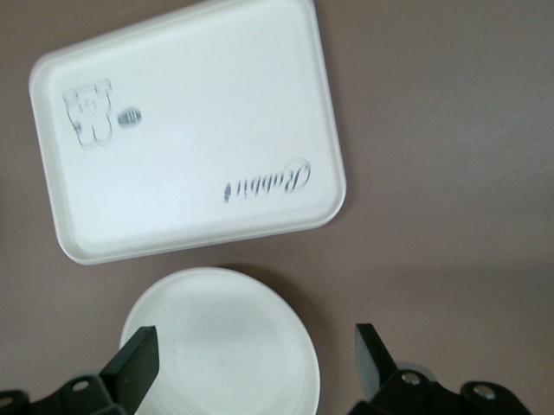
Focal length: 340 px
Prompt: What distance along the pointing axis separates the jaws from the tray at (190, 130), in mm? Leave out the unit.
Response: 179

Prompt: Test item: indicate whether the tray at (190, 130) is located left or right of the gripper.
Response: left

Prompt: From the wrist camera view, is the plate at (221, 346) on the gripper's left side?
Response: Yes.

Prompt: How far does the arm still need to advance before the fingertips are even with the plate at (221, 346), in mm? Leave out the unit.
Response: 157

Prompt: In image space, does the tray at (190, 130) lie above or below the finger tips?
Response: Above.

